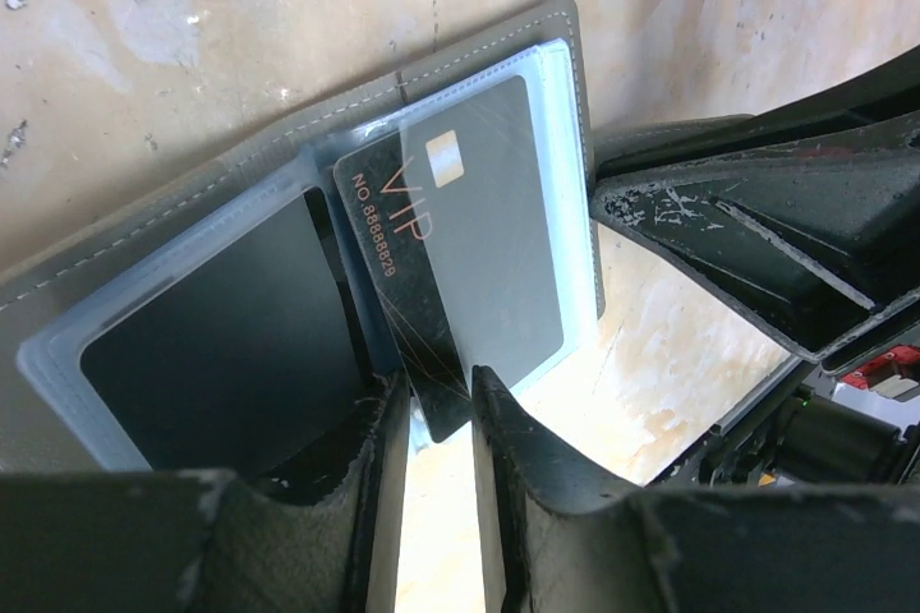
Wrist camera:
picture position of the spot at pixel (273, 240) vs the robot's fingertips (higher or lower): higher
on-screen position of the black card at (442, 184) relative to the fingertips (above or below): above
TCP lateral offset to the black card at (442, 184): 0.1cm right
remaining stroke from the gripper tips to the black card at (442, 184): 2.3cm
